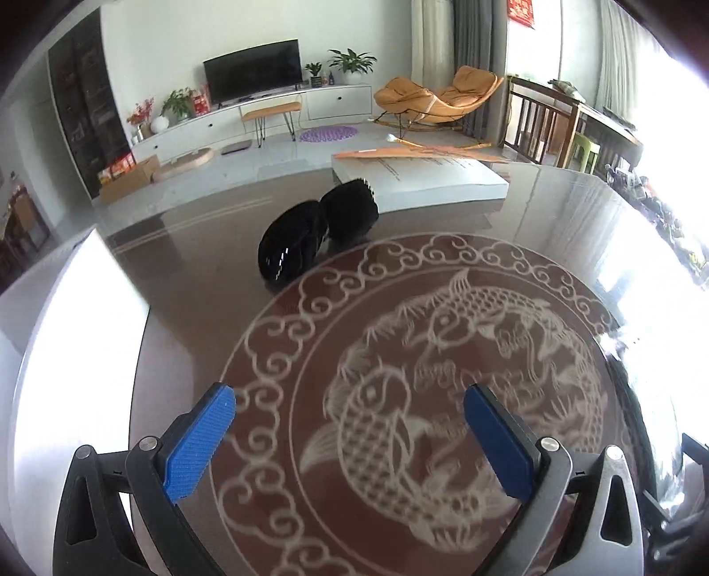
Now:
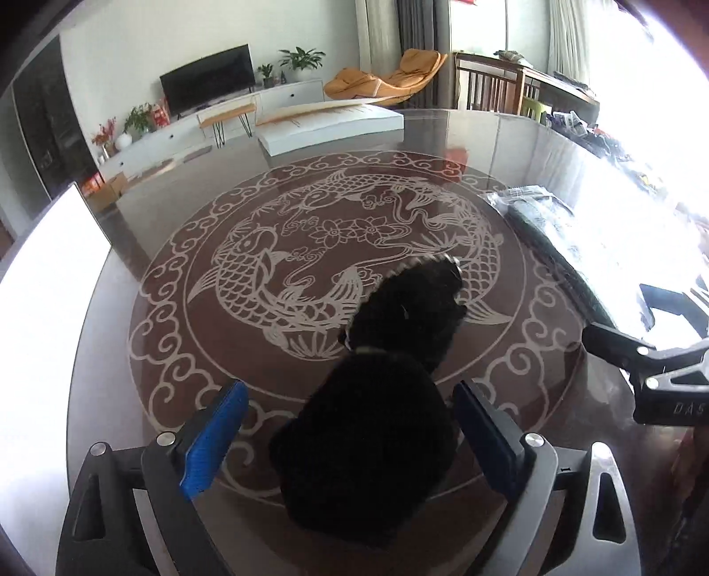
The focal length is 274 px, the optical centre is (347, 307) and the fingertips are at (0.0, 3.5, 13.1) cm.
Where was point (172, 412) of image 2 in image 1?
out of view
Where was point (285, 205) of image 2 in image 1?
[409, 329]
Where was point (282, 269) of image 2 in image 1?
[423, 446]
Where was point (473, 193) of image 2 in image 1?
[587, 330]
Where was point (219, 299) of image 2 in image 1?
[348, 479]
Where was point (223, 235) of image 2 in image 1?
[332, 366]
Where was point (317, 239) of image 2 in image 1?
[458, 403]
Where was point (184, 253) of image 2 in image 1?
[274, 381]
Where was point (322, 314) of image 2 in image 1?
[467, 508]
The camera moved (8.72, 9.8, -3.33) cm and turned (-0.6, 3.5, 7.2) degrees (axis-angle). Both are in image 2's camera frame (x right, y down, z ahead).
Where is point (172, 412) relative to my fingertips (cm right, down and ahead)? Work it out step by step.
Same point in image 1: out of view, so can't triangulate
Depth ~ 11.8 cm
Right of the camera ~ -9.5 cm
Down from the camera ~ 5.7 cm
From the fingertips = (right, down, depth) - fingertips = (-9.5, 5.7, 11.8) - (0.0, 3.5, 13.1) = (-9.5, 2.2, -1.3) cm
Between the fingers? no
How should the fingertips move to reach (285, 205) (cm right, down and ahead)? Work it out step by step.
Same point in image 1: (409, 329)
Lens distortion: too large to triangulate
Depth ~ 22.4 cm
Right of the camera ~ -5.5 cm
Down from the camera ~ -9.0 cm
From the fingertips = (right, down, depth) - fingertips = (-5.5, -9.0, 22.4) - (0.0, 3.5, 13.1) = (-5.5, -12.5, 9.3) cm
Between the fingers? no
